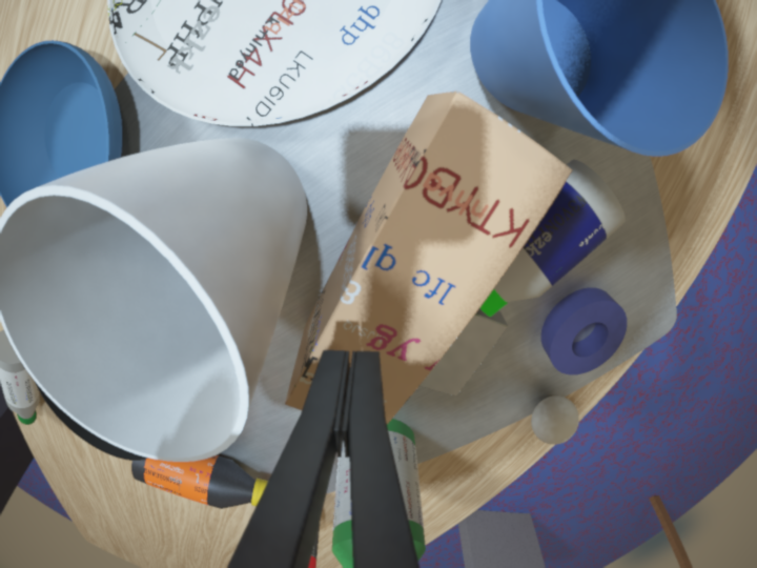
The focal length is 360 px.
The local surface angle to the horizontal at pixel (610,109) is 86°.
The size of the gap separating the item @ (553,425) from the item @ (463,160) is 15 centimeters.
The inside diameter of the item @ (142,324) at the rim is 10 centimeters.
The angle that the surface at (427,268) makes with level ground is 0°.
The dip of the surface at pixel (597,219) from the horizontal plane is 5°.
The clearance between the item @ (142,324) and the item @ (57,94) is 3 centimeters.
